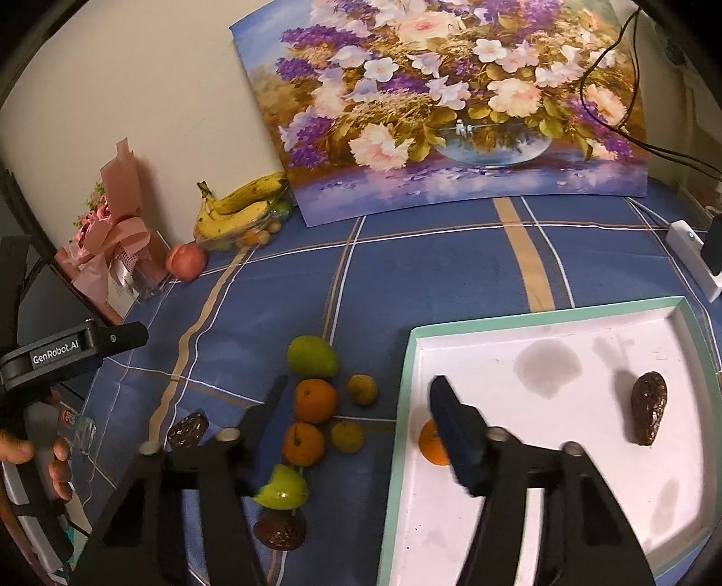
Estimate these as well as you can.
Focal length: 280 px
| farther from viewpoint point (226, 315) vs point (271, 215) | Point (271, 215). |
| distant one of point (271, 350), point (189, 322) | Point (189, 322). |
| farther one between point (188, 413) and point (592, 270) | Point (188, 413). |
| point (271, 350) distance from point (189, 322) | 200mm. |
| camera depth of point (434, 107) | 275mm. |
